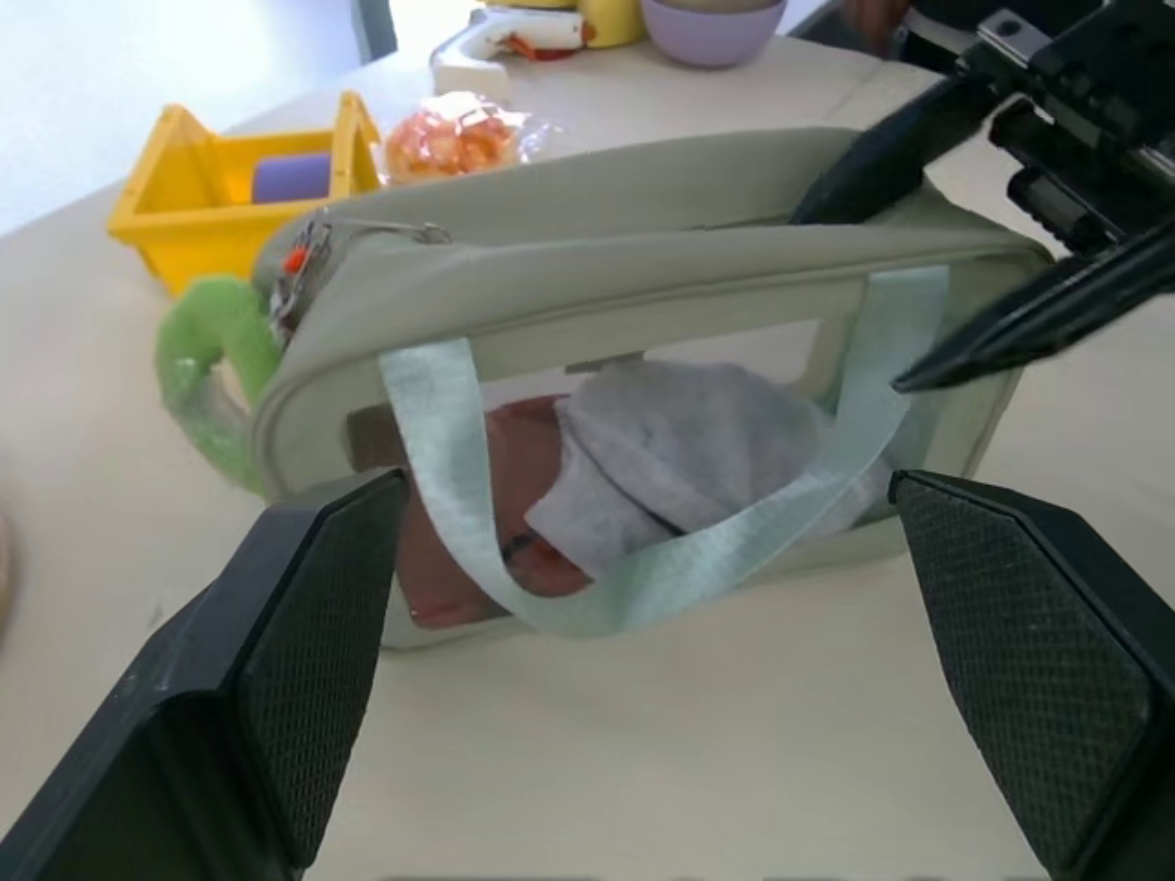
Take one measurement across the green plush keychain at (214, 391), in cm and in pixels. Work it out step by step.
Real size ≈ 6.2 cm
Opposite edges: (211, 465), (221, 275)
Apparent size = √((221 − 211)² + (465 − 275)²) = 190 px
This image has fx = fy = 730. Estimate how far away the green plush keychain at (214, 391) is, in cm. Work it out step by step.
Distance = focal length × real size / apparent size = 730 × 6.2 / 190 = 23.8 cm
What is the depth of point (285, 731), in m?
0.065
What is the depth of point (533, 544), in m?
0.274
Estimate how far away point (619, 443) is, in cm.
27.6
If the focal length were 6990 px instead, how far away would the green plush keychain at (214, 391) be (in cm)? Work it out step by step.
Distance = focal length × real size / apparent size = 6990 × 6.2 / 190 = 228.1 cm
